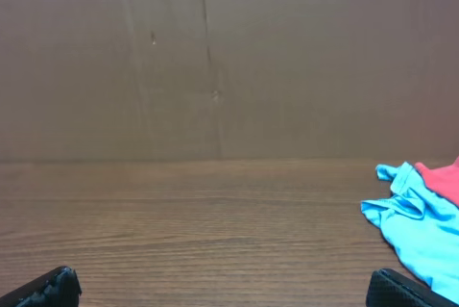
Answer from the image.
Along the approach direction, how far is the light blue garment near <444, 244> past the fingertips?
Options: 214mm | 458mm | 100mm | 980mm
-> 214mm
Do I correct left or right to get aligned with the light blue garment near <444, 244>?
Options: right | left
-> right
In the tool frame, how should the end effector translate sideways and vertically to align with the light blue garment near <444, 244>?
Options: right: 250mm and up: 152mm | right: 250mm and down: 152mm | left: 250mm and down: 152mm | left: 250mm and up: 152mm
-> right: 250mm and down: 152mm
